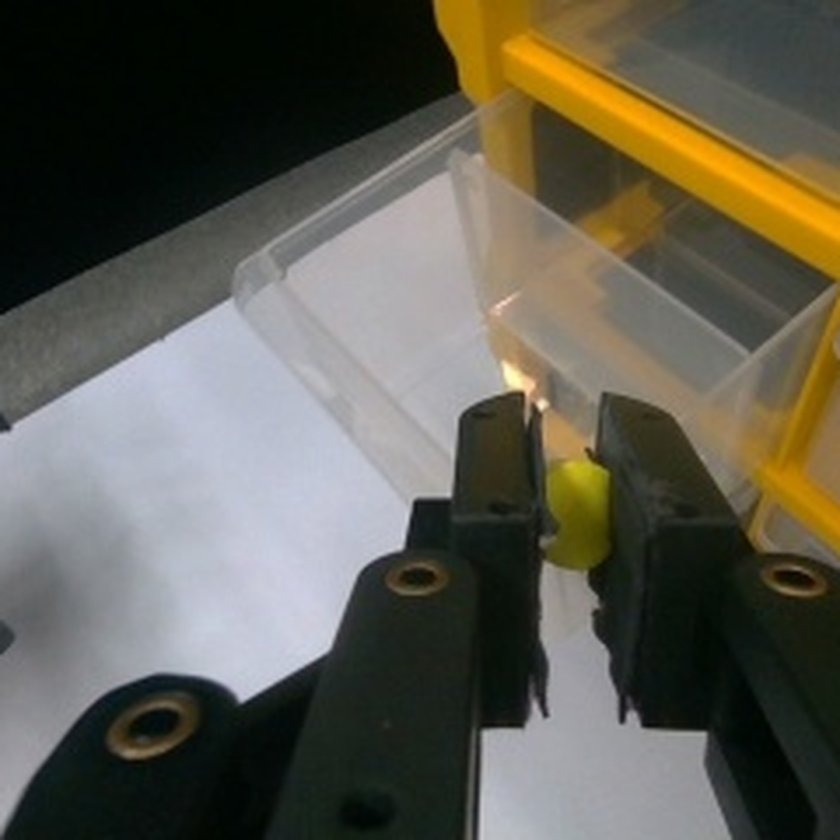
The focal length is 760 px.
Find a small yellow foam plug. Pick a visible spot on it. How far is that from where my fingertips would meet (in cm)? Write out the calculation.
Where the fingertips would meet: pixel (545, 463), depth: about 11.2 cm
Small yellow foam plug: pixel (575, 477), depth: about 9.6 cm
Ahead = object depth - fingertip depth = 9.6 - 11.2 = -1.6 cm
Right of the fingertips: about 0.3 cm
Down from the fingertips: about 0.1 cm
Distance = sqrt(ahead^2 + right^2 + down^2) = sqrt((-1.6)^2 + 0.3^2 + 0.1^2) = 1.6 cm
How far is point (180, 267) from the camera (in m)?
1.31
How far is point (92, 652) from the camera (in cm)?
36.2
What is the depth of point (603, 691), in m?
0.32
